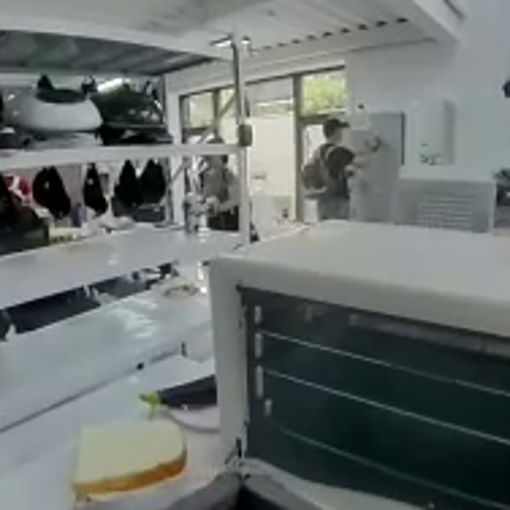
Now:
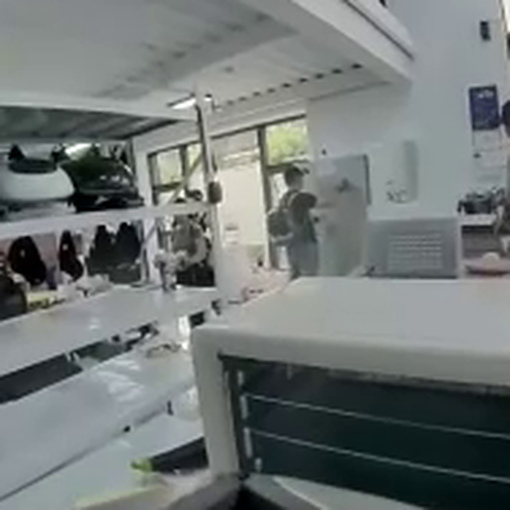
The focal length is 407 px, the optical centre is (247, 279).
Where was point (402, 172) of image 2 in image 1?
[440, 134]
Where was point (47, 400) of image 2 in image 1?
[63, 332]
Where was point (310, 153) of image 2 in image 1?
[347, 106]
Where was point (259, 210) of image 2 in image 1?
[289, 161]
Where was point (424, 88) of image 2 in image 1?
[470, 49]
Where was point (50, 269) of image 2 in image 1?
[74, 205]
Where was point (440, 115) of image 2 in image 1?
[484, 79]
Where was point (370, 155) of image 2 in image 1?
[408, 114]
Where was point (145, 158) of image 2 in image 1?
[176, 99]
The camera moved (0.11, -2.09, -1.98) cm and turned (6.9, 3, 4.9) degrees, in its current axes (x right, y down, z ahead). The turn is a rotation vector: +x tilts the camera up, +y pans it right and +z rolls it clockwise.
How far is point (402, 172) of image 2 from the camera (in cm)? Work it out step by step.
Match in image 1: (440, 134)
Lens distortion: too large to triangulate
Depth by eye ≈ 432.5 cm
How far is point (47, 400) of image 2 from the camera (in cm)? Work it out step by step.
Match in image 1: (63, 332)
Lens distortion: too large to triangulate
Depth by eye ≈ 186.5 cm
